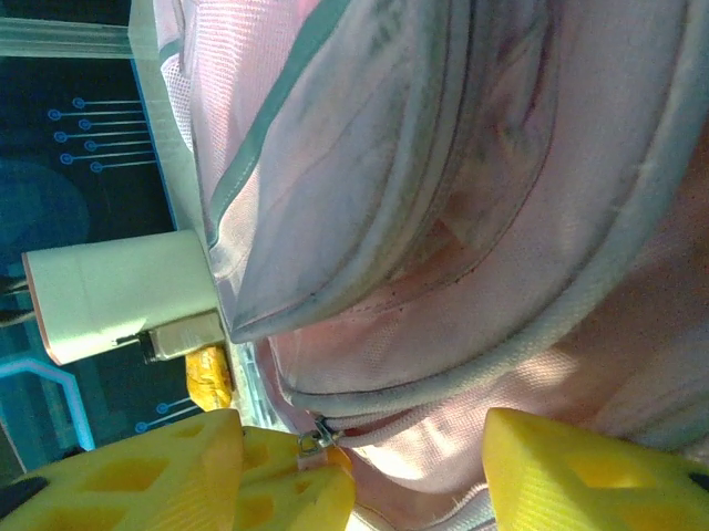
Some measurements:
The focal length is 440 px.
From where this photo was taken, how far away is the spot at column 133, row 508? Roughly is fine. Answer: 6 centimetres
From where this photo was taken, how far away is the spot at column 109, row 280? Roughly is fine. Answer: 54 centimetres
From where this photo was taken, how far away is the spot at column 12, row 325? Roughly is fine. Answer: 66 centimetres
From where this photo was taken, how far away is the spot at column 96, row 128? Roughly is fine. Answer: 72 centimetres
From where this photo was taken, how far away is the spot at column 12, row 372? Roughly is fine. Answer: 65 centimetres
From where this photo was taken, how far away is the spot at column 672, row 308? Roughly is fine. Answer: 7 centimetres
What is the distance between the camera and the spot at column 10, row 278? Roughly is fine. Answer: 52 centimetres
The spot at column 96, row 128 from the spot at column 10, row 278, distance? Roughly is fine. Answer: 32 centimetres
